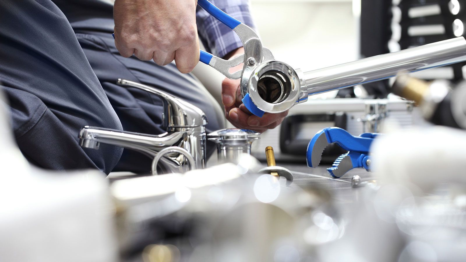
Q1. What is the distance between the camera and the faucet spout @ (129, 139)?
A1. about 772 millimetres

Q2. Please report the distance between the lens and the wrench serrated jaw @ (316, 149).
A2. about 835 millimetres

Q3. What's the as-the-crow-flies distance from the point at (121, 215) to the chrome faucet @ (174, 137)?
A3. about 332 millimetres

